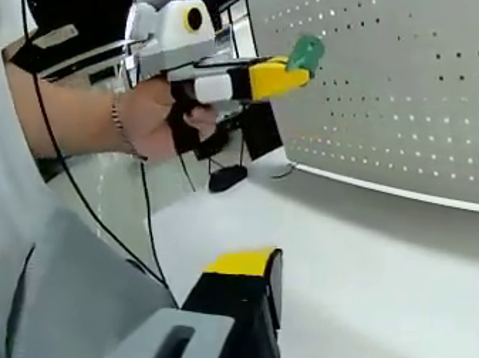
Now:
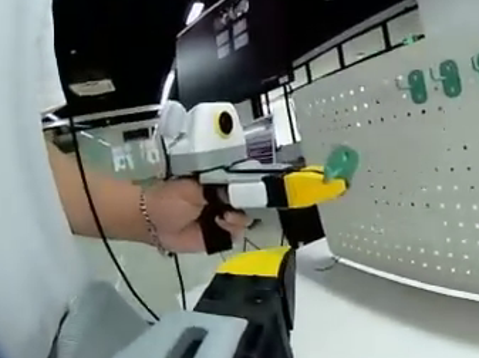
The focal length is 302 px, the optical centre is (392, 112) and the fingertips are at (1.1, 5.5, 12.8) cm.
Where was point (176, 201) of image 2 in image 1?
[146, 103]
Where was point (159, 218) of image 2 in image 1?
[130, 122]
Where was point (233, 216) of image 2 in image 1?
[200, 112]
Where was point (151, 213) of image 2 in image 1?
[122, 119]
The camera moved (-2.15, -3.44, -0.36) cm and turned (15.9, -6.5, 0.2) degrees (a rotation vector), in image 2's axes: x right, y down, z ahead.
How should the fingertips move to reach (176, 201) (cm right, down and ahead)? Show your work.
In image 1: (146, 103)
Lens distortion: too large to triangulate
Depth: about 21.9 cm
Right of the camera: about -20.1 cm
Down from the camera: about 8.3 cm
From the fingertips = (right, down, depth) - fingertips = (-20.1, 8.3, 21.9) - (1.1, 5.5, 12.8) = (-21.2, 2.8, 9.1) cm
If I closed now, would that point be between the fingertips? no
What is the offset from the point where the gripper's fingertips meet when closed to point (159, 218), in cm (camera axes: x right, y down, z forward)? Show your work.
In image 1: (130, 122)
Lens distortion: too large to triangulate
Depth: about 21.0 cm
Right of the camera: about -22.1 cm
Down from the camera: about 10.1 cm
From the fingertips = (right, down, depth) - fingertips = (-22.1, 10.1, 21.0) - (1.1, 5.5, 12.8) = (-23.2, 4.6, 8.2) cm
If I closed now, would that point be between the fingertips? no
